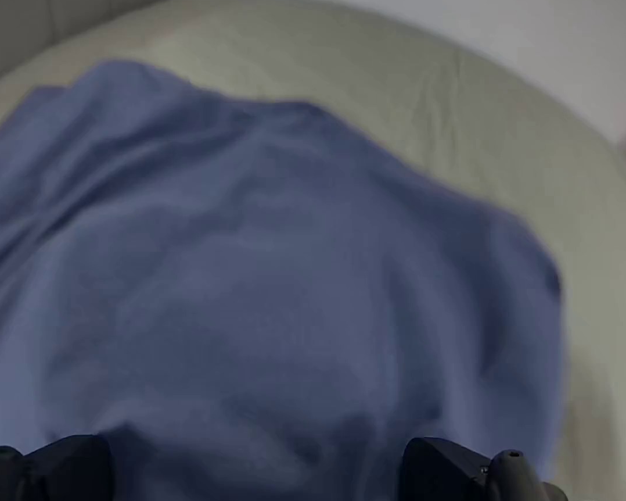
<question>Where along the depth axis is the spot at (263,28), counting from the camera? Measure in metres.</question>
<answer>Around 0.430 m.</answer>
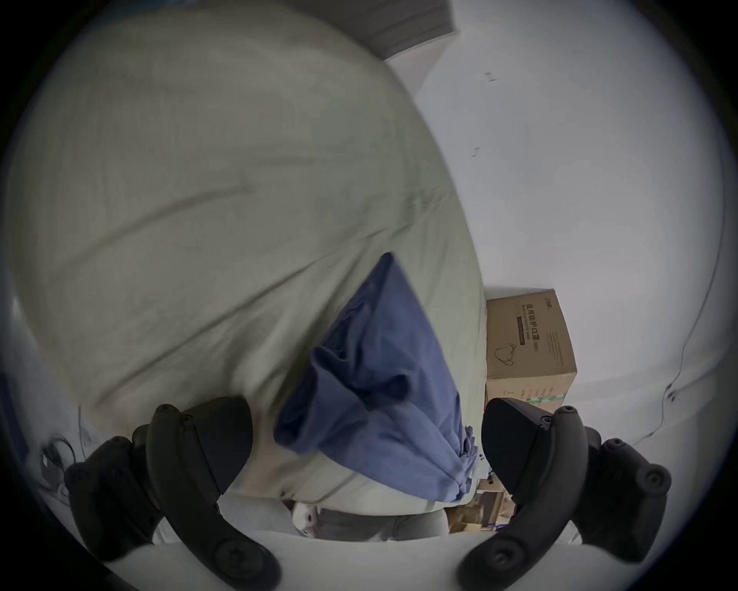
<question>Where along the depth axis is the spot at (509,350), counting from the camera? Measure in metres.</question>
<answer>Around 0.992 m.</answer>
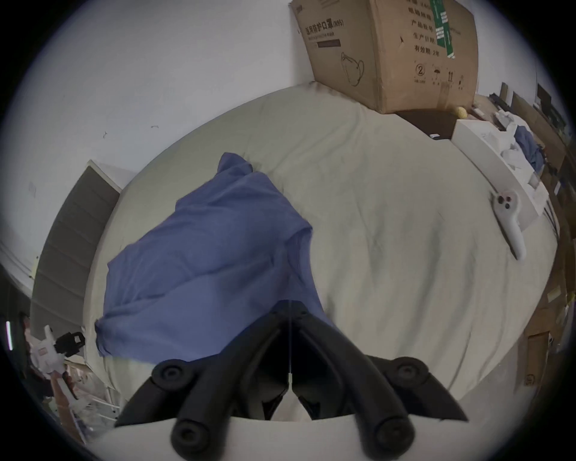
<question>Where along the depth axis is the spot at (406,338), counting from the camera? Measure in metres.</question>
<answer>Around 0.136 m.</answer>
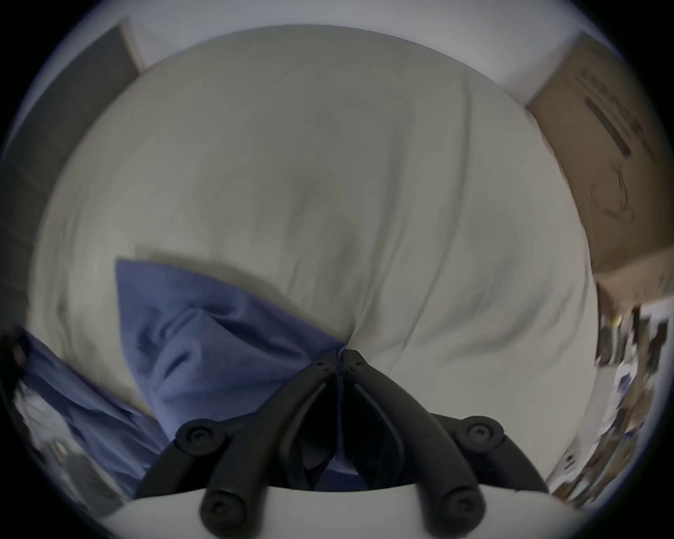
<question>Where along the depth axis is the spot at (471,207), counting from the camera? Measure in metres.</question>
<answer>Around 0.130 m.</answer>
